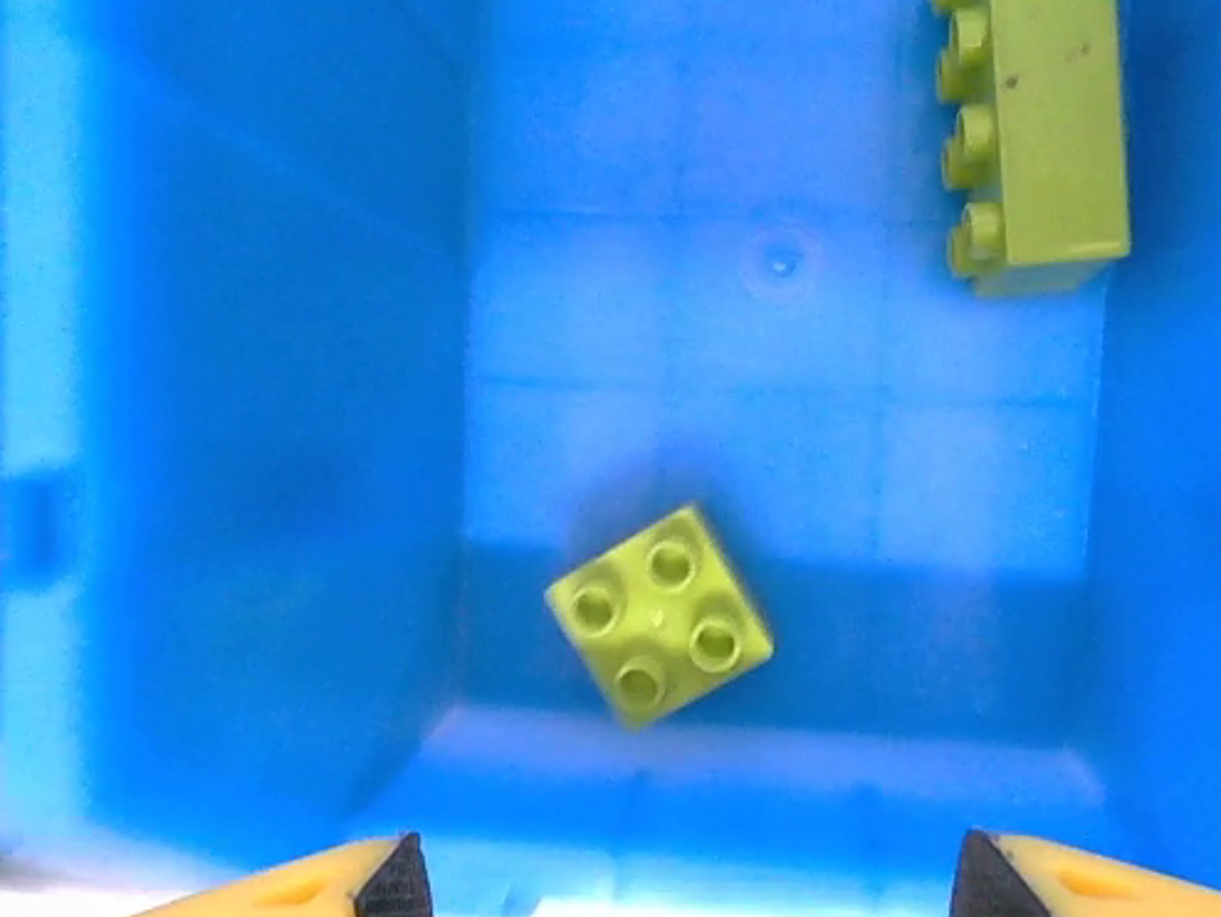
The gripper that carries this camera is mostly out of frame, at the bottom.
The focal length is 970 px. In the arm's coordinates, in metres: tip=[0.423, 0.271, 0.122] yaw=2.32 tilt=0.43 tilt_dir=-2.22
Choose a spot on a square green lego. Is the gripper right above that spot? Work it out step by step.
Square green lego: at (663, 609)
Spot straight below the gripper: (723, 695)
Error right in the image ≈ -0.011 m
Error up in the image ≈ 0.016 m
Image right, in the arm's axes = (cos(yaw), sin(yaw)) = (cos(2.32), sin(2.32)) = (-0.681, 0.732)
Image up, in the arm's axes = (-sin(yaw), cos(yaw)) = (-0.732, -0.681)
Move = error right × image right + error up × image up = -0.011 × (-0.681, 0.732) + 0.016 × (-0.732, -0.681) = (-0.004, -0.019) m
New position = tip + move = (0.423, 0.271) + (-0.004, -0.019) = (0.419, 0.252) m
Length of the move = √((-0.004)² + (-0.019)²) = 0.019 m
Lined up (within 0.02 m)? 0.019 < 0.02, so yes
